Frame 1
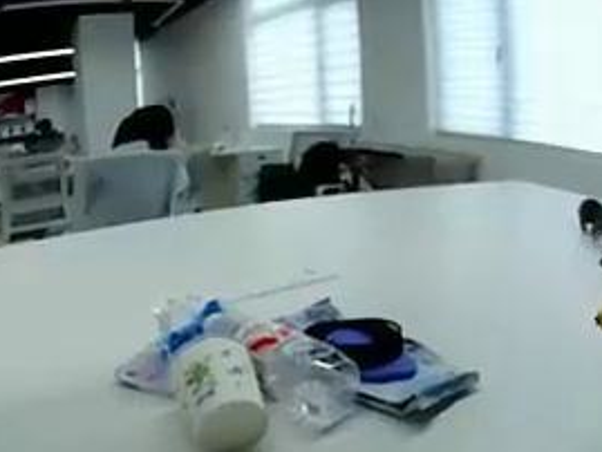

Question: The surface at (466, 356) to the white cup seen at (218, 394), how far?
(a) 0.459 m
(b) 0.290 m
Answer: b

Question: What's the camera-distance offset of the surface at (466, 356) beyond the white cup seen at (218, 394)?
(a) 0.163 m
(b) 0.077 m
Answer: a

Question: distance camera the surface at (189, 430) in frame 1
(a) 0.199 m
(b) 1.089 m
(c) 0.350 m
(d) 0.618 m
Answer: c

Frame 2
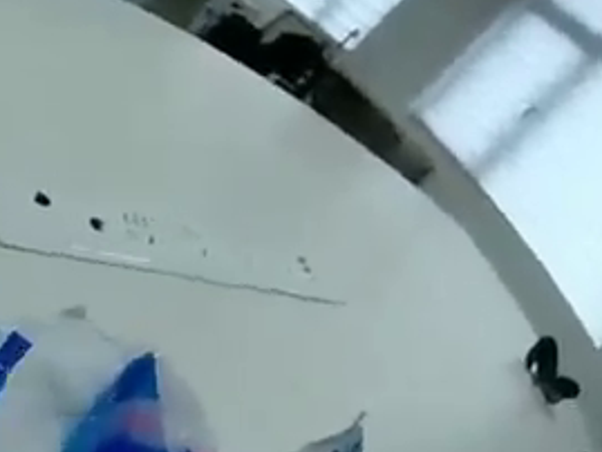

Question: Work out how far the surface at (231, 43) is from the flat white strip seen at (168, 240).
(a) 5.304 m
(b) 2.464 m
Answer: b

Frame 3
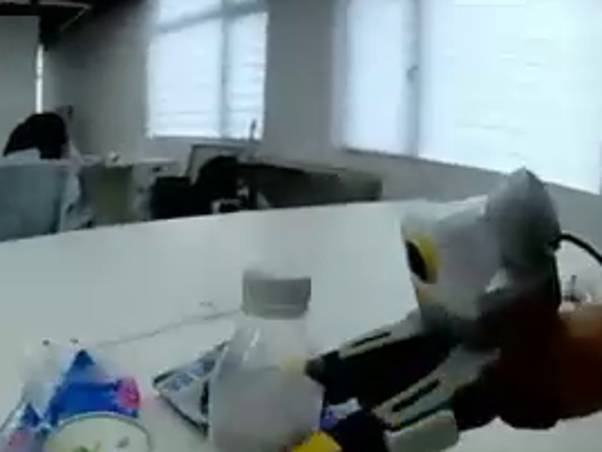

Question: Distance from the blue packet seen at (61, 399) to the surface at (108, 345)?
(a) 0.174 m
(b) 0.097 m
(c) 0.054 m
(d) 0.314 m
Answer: a

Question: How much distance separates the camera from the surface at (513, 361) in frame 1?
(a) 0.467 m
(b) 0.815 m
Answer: a

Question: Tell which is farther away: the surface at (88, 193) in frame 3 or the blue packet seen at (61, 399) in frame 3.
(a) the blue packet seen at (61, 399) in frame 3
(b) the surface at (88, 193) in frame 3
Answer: b

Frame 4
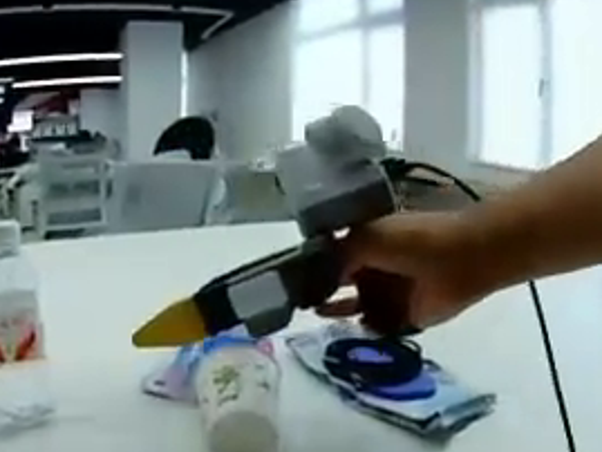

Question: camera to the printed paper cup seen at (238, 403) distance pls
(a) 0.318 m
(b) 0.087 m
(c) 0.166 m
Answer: a

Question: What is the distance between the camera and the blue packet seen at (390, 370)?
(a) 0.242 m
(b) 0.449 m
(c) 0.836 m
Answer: b

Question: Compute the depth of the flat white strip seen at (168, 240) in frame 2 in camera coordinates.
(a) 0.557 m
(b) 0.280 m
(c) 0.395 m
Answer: b

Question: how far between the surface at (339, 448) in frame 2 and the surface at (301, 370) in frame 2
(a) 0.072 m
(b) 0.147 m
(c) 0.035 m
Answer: a

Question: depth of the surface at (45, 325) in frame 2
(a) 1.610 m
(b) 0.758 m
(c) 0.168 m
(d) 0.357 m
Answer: c

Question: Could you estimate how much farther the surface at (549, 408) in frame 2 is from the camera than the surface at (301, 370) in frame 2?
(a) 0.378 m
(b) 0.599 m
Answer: b

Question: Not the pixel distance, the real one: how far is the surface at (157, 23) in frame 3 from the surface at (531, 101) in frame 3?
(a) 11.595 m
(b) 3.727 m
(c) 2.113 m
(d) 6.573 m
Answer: b

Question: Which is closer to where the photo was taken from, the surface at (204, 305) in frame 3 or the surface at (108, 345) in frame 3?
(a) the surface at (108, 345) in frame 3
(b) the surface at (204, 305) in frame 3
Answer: a

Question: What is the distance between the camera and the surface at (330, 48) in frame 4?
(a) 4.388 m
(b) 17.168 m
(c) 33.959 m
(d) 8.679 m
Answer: a

